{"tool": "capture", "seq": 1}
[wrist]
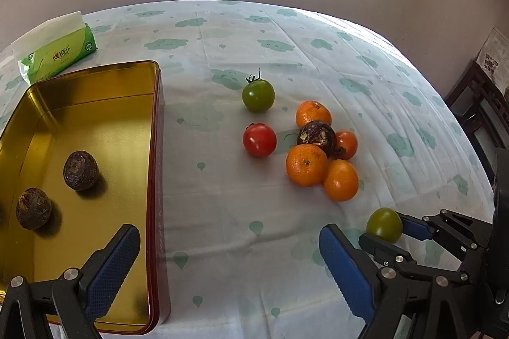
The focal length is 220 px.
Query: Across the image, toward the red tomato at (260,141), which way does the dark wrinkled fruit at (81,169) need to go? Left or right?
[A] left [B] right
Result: [B]
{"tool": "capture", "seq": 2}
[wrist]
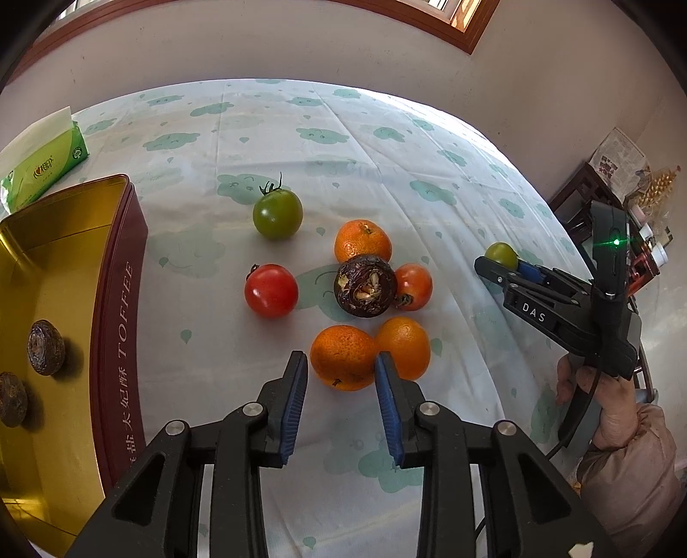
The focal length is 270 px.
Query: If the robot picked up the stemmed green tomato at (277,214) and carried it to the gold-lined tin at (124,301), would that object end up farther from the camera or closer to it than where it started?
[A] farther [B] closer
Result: [B]
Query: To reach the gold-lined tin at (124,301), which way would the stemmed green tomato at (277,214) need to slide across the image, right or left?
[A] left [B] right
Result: [A]
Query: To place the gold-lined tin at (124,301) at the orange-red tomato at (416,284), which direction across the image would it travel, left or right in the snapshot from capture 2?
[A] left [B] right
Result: [B]
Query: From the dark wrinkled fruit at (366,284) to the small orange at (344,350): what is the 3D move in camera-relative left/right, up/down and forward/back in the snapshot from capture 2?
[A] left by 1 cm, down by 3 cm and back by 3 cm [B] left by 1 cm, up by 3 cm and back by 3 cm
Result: [A]
